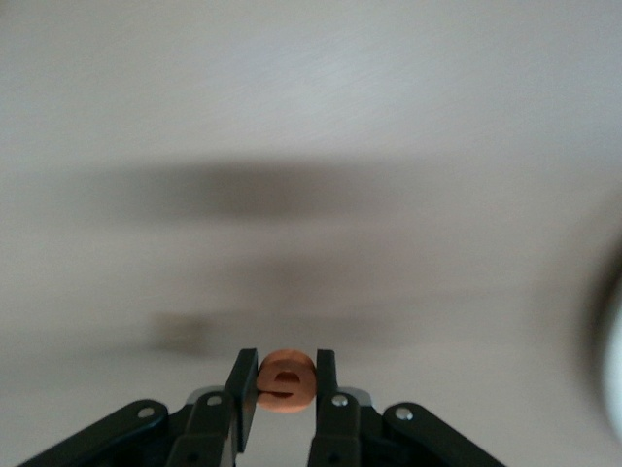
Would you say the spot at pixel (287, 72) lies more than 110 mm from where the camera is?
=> yes
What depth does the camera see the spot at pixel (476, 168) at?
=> 188 mm
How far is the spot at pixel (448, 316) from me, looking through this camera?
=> 207 mm
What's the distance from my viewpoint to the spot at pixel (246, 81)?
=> 174 mm
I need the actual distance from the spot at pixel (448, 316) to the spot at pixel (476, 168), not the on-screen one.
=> 81 mm
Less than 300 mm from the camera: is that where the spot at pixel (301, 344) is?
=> yes
